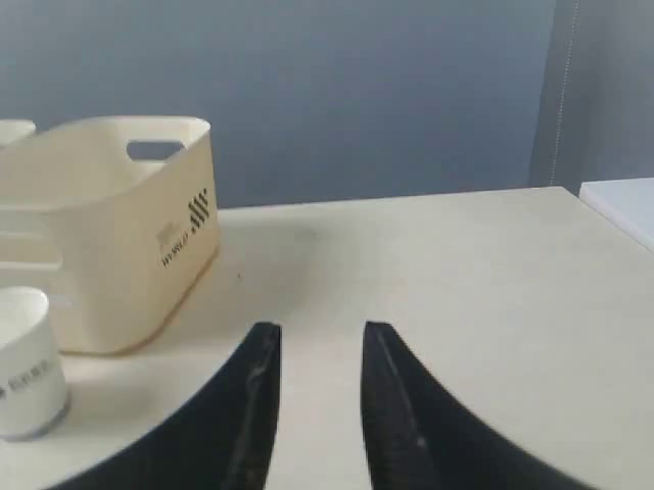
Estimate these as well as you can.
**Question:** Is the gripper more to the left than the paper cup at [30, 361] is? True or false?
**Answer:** false

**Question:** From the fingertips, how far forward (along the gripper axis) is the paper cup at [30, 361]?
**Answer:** about 190 mm

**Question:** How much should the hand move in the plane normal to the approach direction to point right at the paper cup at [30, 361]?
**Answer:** left 197 mm and down 136 mm

